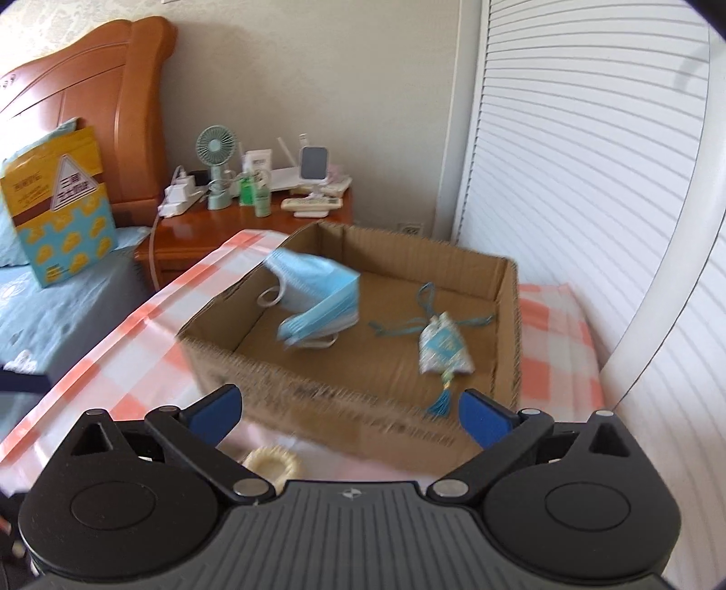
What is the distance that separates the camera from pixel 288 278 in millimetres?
331

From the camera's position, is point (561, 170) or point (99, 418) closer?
point (99, 418)

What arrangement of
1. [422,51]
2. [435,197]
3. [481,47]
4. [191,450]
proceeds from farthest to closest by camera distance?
[435,197], [422,51], [481,47], [191,450]

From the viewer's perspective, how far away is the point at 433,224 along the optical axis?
3.491 feet

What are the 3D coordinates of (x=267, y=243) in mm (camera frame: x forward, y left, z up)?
(524, 136, 110)

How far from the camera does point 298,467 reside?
9.06 inches

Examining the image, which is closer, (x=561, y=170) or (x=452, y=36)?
(x=561, y=170)

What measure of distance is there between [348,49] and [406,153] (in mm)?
359

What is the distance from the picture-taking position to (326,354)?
0.320m

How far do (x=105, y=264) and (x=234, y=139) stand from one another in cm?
42.9

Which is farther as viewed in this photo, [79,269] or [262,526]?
[79,269]

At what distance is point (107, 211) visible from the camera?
608 millimetres

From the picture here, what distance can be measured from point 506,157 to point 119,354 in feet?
2.641

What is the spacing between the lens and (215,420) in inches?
4.06

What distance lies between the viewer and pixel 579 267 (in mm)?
428

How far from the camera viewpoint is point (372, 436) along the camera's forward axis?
0.715ft

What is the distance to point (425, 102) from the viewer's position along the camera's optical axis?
32.15 inches

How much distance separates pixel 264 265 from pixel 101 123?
79.7cm

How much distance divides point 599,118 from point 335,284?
448mm

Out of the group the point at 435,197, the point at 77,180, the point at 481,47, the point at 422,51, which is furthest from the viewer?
the point at 435,197

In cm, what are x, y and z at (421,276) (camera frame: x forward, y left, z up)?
(41.6, -8.7, 4.3)

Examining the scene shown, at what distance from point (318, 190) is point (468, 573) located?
83.3 centimetres

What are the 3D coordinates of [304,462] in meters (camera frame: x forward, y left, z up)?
(0.246, 0.037, -0.119)
